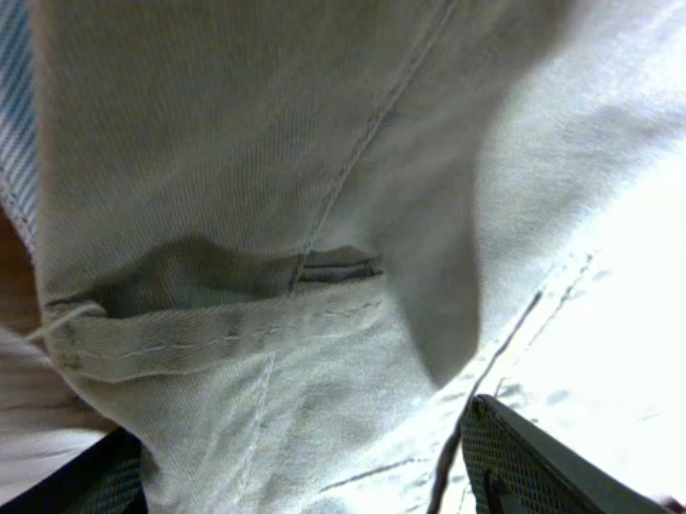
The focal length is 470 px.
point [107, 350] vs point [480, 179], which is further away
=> point [480, 179]
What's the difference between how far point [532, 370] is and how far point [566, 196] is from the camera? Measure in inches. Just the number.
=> 1.4
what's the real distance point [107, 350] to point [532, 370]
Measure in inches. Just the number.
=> 5.3
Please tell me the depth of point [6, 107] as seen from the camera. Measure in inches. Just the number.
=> 2.1
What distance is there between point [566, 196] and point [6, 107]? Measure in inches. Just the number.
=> 4.8
